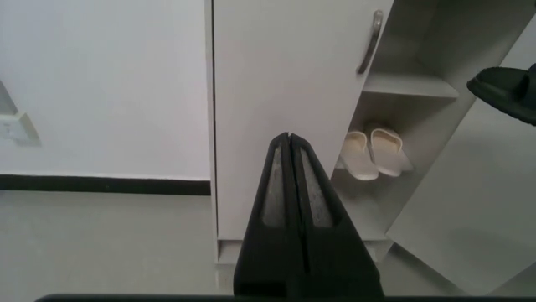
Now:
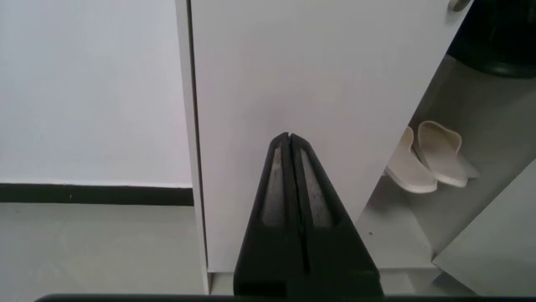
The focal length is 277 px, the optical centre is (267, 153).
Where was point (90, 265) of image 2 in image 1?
[126, 238]
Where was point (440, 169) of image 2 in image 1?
[382, 164]
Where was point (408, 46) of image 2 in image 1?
[338, 94]
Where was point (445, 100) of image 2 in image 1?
[395, 113]
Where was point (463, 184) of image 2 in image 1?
[398, 175]
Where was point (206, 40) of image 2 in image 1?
[228, 93]
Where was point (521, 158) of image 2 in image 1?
[432, 156]
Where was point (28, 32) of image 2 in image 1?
[92, 67]
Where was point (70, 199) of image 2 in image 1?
[107, 189]
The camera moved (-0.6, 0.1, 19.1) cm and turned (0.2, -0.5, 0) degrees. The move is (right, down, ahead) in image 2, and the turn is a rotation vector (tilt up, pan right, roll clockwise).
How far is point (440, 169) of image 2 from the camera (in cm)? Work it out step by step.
Same point in image 1: (382, 164)
Lens distortion: small
Without the rotation = (382, 164) rotated by (-0.2, 0.5, 0) degrees = (385, 165)
Parallax in x = 385 - 440 = -55 px
Pixels from centre = 385 - 267 = 118 px
Depth = (focal length × move right - pixels from centre × move ahead) / parallax = (277 × (-0.6) - 118 × 19.1) / (-55) = (-166.2 - 2253.8) / (-55) = -2420 / (-55) = 44.0 cm
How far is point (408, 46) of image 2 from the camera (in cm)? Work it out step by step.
Same point in image 1: (338, 94)
Lens distortion: small
Without the rotation = (338, 94) rotated by (-0.2, 0.5, 0) degrees = (341, 95)
Parallax in x = 341 - 408 = -67 px
Pixels from centre = 341 - 267 = 74 px
Depth = (focal length × move right - pixels from centre × move ahead) / parallax = (277 × (-0.6) - 74 × 19.1) / (-67) = (-166.2 - 1413.4) / (-67) = -1579.6 / (-67) = 23.6 cm
